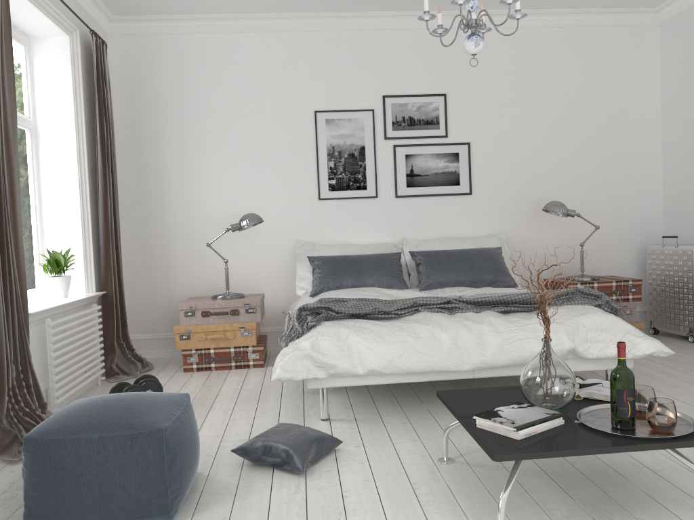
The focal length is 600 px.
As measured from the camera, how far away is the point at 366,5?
5.23 metres

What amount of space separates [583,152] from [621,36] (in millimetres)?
1148

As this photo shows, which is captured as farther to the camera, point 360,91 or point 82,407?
point 360,91

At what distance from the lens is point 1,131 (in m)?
3.16

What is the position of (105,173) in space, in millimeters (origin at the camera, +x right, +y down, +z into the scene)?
(-1898, -679, 4721)

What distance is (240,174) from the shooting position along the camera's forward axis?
5446 mm

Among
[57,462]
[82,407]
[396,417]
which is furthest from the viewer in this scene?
[396,417]

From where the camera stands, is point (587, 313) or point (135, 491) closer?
point (135, 491)

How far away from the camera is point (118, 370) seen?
15.4ft

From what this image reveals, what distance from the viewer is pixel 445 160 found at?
220 inches

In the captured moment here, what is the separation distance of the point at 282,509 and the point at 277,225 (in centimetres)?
346

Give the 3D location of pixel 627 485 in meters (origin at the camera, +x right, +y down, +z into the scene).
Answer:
(1.11, 0.89, 2.37)

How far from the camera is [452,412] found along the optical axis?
7.96ft

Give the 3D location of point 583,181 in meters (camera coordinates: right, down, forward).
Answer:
(2.24, -0.75, 5.71)

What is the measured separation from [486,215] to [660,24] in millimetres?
2449

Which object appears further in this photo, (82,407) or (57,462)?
(82,407)

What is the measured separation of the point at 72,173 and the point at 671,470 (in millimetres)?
4260

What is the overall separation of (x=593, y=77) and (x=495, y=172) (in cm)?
130

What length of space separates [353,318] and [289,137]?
231 centimetres

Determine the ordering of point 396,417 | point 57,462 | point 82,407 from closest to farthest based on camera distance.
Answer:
point 57,462
point 82,407
point 396,417

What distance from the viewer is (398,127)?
5.54 metres

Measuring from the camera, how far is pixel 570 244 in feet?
18.8

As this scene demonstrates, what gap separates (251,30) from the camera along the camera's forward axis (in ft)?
17.7
